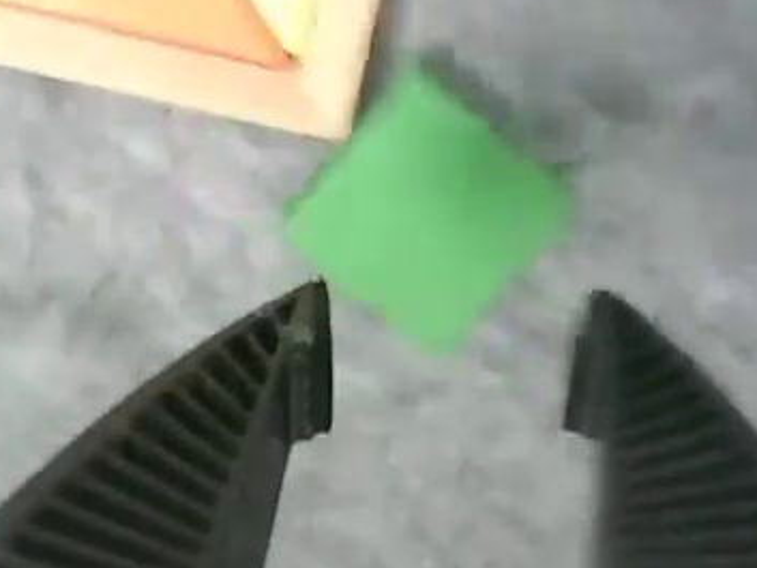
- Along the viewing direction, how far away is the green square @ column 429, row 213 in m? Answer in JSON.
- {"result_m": 0.160}
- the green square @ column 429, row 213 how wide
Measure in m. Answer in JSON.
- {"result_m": 0.036}
